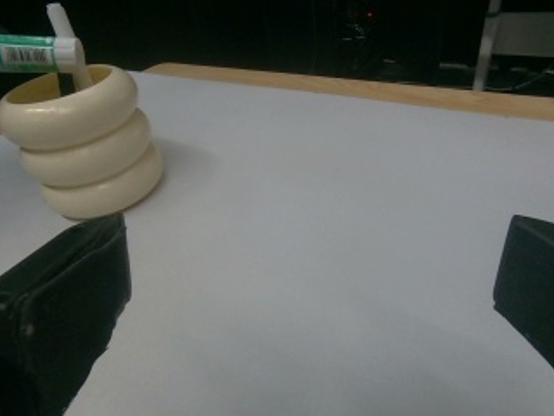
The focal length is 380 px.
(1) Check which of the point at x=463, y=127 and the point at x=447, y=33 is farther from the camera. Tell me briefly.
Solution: Looks like the point at x=447, y=33.
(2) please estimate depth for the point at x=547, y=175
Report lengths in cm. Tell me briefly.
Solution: 27.4 cm or so.
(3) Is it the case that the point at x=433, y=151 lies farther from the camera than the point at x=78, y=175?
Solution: yes
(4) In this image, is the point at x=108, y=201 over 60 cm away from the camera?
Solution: no
